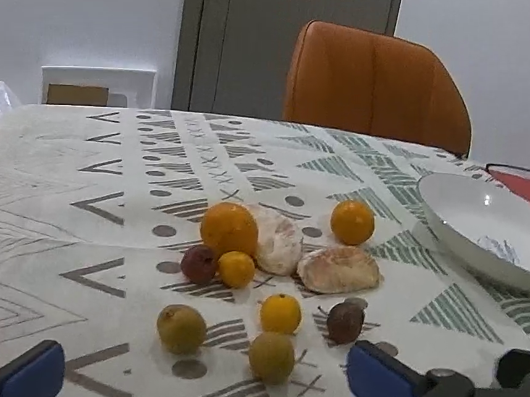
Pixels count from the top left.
A vertical line starts at the photo's centre and slides sideways. To reach a side edge without ever crossing the white bowl located at [498, 234], which way should it slide, left or right?
left
Which vertical rule-of-thirds line is the yellow-green fruit located at [179, 324] farther from: left or right?
right
Suppose the yellowish fruit located at [272, 352] is pushed on its left side, camera view. Does it slide toward the yellow-green fruit located at [179, 324]?
no
With pixel columns counted from the left edge, is the white bowl located at [498, 234]'s column minus the centre column negative or positive?
positive
